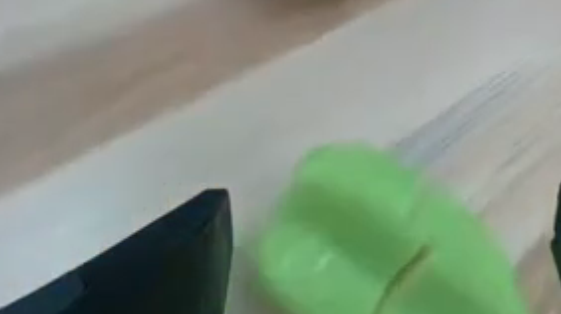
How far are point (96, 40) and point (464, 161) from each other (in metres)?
0.120

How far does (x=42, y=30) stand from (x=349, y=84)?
0.304 feet

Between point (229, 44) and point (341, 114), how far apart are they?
41 mm

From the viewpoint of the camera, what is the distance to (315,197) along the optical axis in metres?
0.150

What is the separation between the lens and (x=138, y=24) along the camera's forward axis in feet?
0.637

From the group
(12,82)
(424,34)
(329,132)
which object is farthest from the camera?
(424,34)

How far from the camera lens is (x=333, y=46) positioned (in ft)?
0.688

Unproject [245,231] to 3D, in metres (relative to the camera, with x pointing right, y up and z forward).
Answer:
(-0.009, -0.020, 0.181)

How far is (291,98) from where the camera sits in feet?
0.653

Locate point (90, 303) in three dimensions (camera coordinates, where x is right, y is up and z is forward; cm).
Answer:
(-1.9, -1.5, 7.0)

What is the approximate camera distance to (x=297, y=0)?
0.697ft

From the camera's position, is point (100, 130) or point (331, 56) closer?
point (100, 130)

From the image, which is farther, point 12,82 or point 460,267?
point 12,82

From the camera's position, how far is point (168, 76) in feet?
0.627

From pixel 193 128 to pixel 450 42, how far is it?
9.8cm

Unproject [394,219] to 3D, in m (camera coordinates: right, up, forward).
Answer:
(0.026, -0.014, 0.147)

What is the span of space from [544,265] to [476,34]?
8.4 cm

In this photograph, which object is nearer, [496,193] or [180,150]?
[180,150]

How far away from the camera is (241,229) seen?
0.181 m

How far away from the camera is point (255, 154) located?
0.623 feet

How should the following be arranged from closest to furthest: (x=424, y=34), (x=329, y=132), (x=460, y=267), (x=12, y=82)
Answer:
(x=460, y=267), (x=12, y=82), (x=329, y=132), (x=424, y=34)

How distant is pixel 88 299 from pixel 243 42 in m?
0.141

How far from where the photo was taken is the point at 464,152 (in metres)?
0.209
